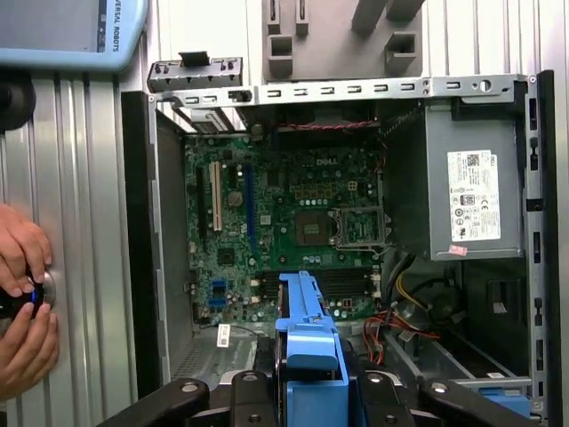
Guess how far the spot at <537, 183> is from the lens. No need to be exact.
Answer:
11 in.
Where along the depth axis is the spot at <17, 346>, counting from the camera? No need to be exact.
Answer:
17 in.
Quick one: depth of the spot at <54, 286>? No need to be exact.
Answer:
19 in.
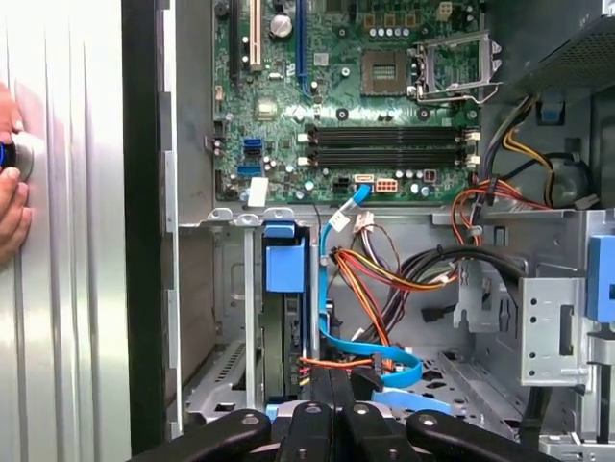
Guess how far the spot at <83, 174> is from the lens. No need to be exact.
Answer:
15 in.
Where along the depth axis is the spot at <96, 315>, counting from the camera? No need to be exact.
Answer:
15 in.
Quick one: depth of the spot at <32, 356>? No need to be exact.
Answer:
15 in.
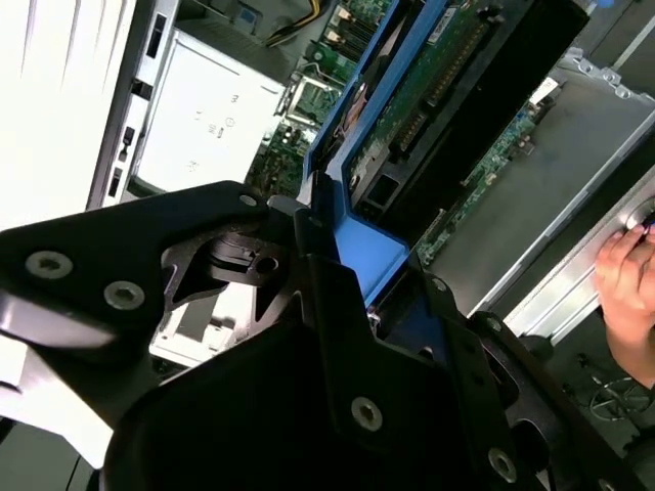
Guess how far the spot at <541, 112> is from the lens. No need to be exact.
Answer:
17 in.
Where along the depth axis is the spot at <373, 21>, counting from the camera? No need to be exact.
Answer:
15 in.
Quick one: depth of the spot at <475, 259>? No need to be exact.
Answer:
17 in.
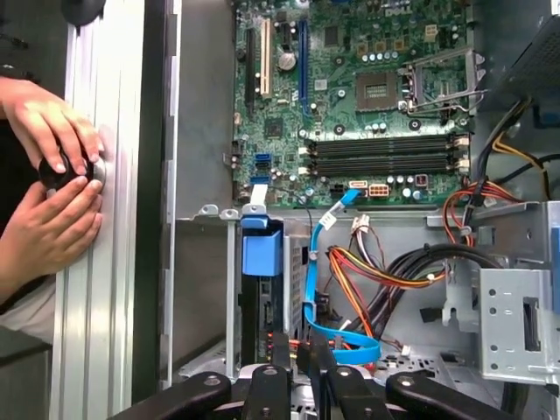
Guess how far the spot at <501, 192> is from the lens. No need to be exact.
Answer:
11 in.
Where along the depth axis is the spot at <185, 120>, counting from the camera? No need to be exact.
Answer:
12 in.
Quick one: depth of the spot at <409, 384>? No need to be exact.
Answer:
4 in.
